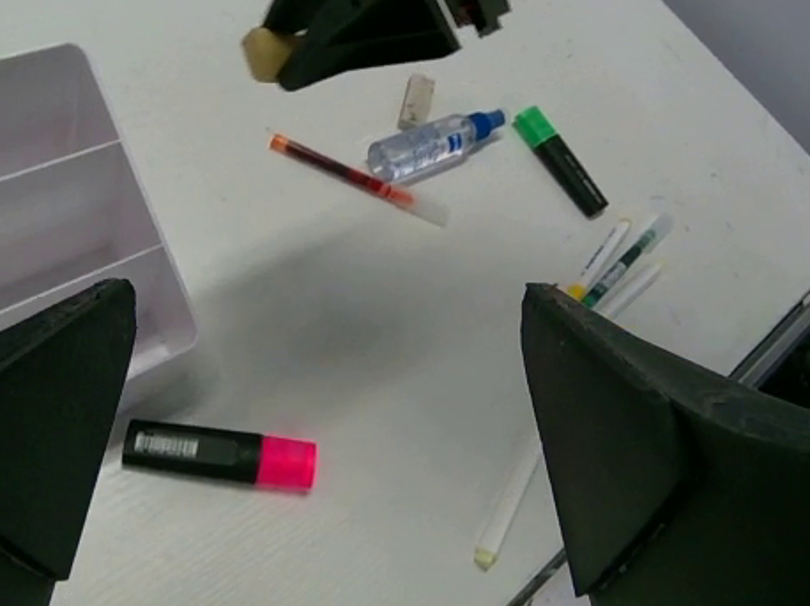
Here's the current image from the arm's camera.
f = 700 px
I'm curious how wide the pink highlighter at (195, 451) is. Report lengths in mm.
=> About 25 millimeters
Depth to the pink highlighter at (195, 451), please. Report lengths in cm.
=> About 37.4 centimeters
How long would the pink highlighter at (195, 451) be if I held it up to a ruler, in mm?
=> About 104 millimeters
